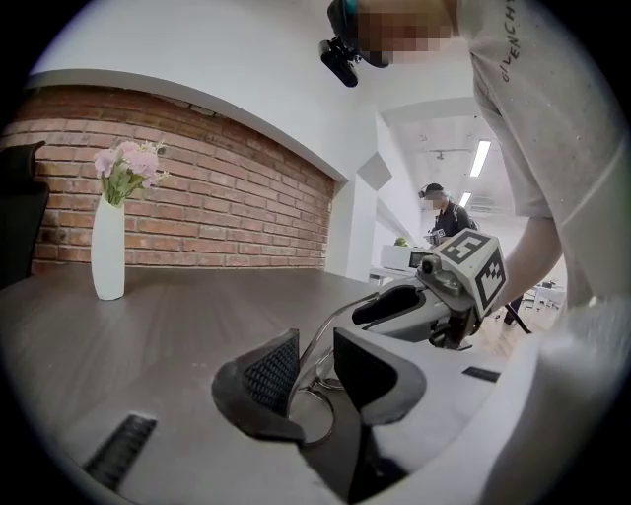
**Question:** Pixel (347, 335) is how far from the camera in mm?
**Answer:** 86mm

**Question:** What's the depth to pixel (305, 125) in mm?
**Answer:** 693mm

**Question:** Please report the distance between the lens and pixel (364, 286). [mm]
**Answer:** 618mm

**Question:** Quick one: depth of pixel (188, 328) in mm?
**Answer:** 170mm

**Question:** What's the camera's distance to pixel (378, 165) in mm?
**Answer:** 1019mm

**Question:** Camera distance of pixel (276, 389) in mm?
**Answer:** 71mm

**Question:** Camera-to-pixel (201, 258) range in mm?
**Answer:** 542mm

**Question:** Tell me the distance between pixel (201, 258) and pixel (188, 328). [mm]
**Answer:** 483mm

